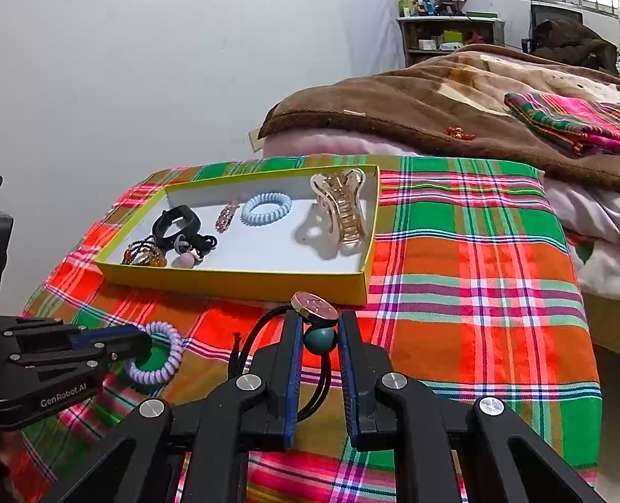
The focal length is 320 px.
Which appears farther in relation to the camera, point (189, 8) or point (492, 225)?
point (189, 8)

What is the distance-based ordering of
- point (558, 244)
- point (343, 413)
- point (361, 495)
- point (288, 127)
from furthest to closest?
point (288, 127) > point (558, 244) > point (343, 413) > point (361, 495)

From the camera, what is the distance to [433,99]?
55.4 centimetres

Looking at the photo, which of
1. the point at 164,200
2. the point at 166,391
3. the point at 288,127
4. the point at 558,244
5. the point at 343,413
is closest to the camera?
the point at 343,413

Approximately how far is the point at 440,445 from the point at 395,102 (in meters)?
0.586

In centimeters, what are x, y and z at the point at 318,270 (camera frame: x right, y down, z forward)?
(0.7, 1.5, 25.1)

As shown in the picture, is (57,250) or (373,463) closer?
(373,463)

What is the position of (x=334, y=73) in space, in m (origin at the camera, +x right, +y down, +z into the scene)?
(0.128, -0.950, 1.500)

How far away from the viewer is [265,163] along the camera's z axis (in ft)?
1.413

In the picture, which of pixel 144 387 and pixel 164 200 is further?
pixel 164 200

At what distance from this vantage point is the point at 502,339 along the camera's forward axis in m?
0.166

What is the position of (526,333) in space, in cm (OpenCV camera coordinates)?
(13.7, 5.4, 16.2)

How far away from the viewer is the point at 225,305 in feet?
0.795

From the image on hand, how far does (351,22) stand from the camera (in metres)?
1.449

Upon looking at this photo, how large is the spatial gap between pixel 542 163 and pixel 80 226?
46.78 inches

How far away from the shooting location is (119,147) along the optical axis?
2.824ft

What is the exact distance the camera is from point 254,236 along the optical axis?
304 mm

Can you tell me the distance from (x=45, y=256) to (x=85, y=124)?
0.437 m

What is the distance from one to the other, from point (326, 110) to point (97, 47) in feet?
2.613

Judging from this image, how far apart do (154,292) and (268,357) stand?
0.736ft

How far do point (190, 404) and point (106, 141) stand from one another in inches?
41.11

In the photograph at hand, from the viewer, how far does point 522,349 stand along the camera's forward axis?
6.13 inches

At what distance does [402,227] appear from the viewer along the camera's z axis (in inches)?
10.60
